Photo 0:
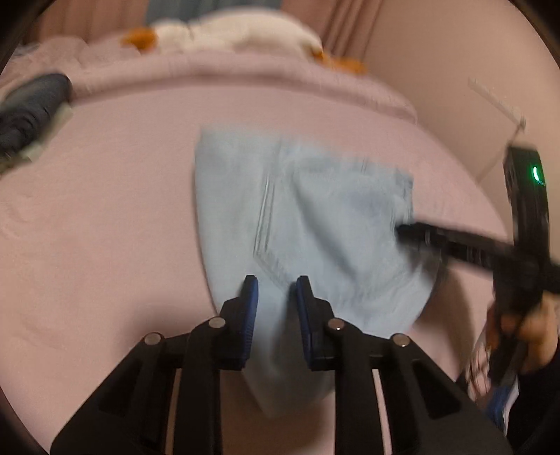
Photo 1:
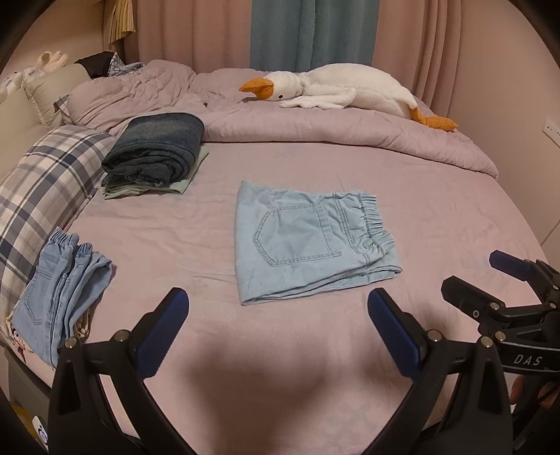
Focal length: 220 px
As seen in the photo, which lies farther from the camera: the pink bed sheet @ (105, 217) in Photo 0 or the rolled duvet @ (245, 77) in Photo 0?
rolled duvet
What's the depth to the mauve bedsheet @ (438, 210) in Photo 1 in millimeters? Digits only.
388
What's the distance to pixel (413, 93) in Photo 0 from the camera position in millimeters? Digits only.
944
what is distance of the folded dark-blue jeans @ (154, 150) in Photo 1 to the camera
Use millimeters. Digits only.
339
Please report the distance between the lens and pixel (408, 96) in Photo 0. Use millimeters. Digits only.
984
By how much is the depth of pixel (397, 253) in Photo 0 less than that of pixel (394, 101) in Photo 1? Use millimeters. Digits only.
447
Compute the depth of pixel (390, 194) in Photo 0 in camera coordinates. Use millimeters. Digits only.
195
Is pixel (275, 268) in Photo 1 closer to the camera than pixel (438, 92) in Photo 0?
yes
